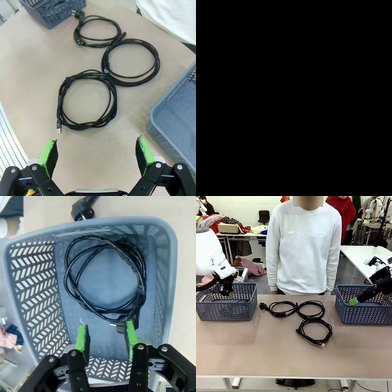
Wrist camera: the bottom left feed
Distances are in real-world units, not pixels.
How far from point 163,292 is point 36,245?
0.725 ft

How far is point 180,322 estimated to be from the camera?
261 mm

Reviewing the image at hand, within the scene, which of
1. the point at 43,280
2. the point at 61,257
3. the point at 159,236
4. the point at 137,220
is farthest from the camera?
the point at 61,257

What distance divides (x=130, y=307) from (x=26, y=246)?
0.221 metres

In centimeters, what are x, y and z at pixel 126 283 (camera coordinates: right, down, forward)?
(5.3, -1.9, 27.1)

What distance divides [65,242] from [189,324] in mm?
300

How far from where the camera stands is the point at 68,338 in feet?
1.211

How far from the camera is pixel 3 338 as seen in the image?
6.046 feet

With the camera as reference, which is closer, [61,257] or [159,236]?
[159,236]

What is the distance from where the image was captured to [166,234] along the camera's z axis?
0.116 m

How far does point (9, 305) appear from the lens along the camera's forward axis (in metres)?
1.836

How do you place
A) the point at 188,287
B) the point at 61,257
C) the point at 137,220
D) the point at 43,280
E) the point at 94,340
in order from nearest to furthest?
1. the point at 137,220
2. the point at 188,287
3. the point at 43,280
4. the point at 61,257
5. the point at 94,340

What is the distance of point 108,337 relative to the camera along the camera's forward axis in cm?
33.1

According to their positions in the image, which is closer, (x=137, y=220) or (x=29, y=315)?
(x=137, y=220)

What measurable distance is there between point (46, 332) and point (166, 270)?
254mm

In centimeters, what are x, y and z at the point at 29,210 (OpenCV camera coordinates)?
(-16.3, -19.2, 28.0)

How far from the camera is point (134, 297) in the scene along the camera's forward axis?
0.271m

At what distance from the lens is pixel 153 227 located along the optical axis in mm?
132

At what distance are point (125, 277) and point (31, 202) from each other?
272 millimetres

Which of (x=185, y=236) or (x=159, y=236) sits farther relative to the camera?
(x=185, y=236)

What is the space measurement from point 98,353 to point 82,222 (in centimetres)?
32.0

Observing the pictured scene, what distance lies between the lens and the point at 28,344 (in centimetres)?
24.1

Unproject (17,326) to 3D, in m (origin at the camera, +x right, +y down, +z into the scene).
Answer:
(-1.221, 0.481, 1.957)
